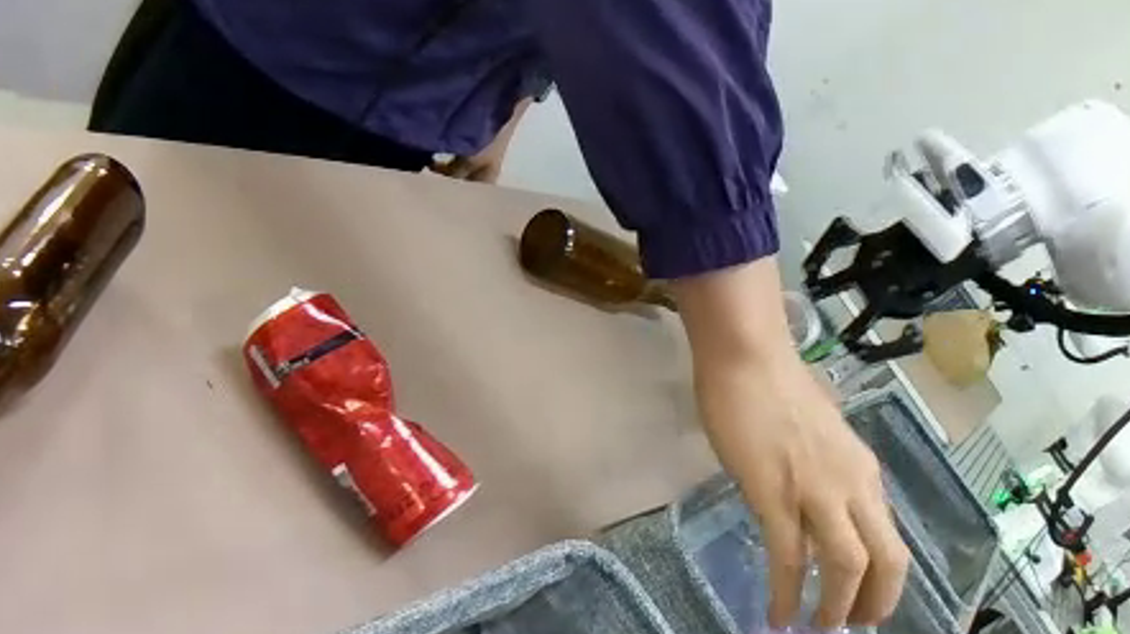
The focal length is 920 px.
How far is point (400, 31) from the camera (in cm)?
60.1
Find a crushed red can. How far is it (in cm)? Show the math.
Location: (323, 374)
Opposite edges: (312, 451), (392, 383)
Span in the image = √((392 − 312)² + (451 − 383)²) = 105 px
Actual span ≈ 5.0 cm
Depth = focal length × actual span / span in the image = 920 × 5.0 / 105 = 43.8 cm
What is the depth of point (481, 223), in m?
0.69
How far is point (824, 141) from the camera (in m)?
3.99
